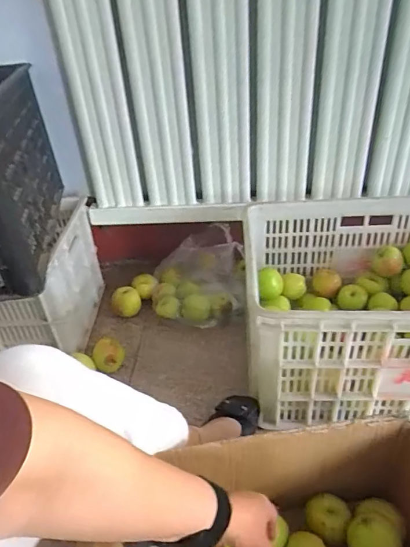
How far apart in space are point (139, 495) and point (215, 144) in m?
1.378

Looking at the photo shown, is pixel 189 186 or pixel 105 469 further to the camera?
pixel 189 186

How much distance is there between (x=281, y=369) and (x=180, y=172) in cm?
63.6

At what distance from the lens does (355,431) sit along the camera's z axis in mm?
537

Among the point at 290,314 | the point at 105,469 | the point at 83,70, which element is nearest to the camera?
the point at 105,469

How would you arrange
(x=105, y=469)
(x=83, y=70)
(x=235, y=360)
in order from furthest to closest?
(x=83, y=70), (x=235, y=360), (x=105, y=469)

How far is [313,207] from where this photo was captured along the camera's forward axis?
36.16 inches

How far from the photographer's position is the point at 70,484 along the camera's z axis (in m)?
0.281

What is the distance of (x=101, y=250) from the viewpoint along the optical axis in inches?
49.11

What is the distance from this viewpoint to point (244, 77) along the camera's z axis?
1.260 m

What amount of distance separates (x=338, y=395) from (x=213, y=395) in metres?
0.264

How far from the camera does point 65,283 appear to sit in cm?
89.9

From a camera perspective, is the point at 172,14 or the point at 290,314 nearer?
the point at 290,314

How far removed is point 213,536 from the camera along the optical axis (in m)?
0.388

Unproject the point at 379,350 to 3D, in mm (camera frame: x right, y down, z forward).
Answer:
(273, 120, 645)

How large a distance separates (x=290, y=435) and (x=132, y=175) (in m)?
0.811

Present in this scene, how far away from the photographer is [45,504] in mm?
275

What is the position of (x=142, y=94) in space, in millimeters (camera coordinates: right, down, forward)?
(-163, -463, 1067)

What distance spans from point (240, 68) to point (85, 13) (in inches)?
18.92

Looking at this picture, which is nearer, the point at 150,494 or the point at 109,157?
the point at 150,494

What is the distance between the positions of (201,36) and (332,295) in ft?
2.682

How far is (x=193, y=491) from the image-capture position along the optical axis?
0.368m

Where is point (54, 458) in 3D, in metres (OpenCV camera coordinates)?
(-0.100, 0.122, 0.272)
